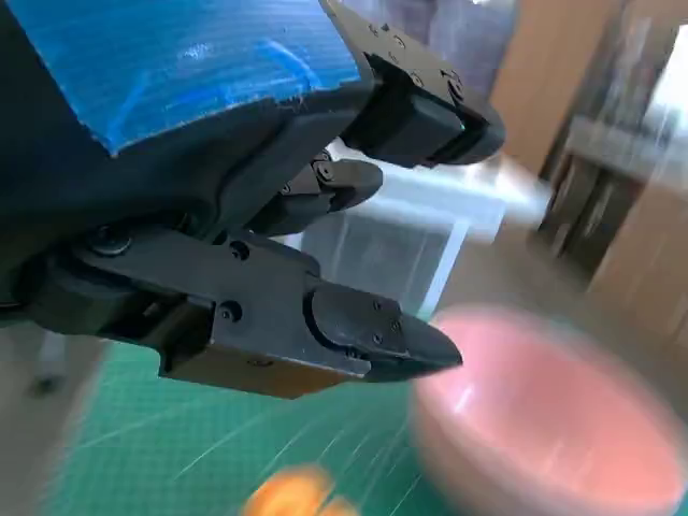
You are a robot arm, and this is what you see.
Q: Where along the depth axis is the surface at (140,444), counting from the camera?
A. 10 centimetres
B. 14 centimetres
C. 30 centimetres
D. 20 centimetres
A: C.
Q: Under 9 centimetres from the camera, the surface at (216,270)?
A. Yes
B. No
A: A.
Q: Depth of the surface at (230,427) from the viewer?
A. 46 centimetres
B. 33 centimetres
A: B.
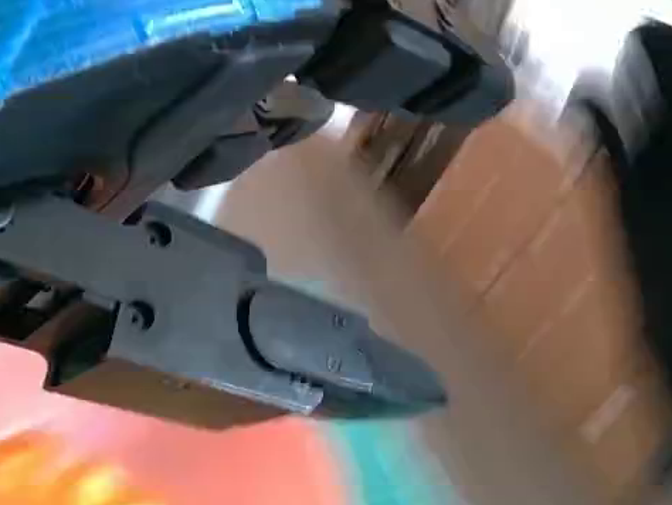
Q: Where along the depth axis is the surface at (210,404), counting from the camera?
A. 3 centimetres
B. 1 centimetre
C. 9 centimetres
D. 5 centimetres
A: C.
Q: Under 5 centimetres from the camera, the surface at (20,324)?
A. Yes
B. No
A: B.
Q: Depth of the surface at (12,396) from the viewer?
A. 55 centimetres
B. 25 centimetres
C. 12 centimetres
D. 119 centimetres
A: B.
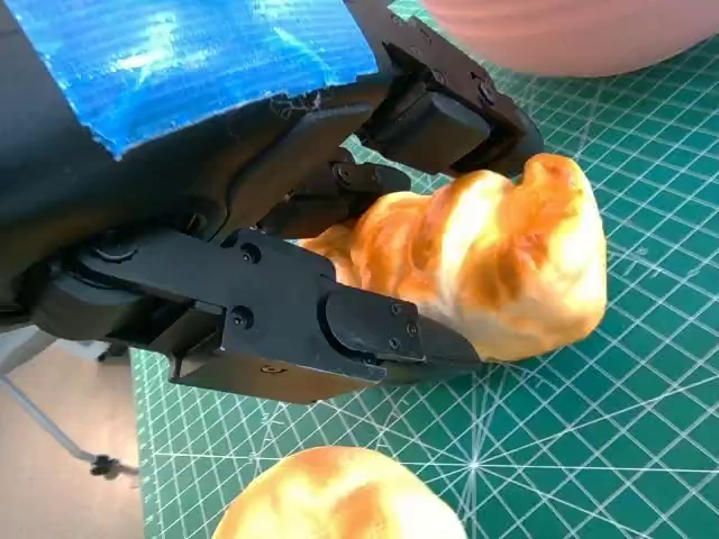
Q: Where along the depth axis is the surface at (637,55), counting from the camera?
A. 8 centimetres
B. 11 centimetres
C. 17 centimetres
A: C.
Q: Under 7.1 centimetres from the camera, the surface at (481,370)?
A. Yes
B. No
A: B.
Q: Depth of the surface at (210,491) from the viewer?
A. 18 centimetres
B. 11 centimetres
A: A.
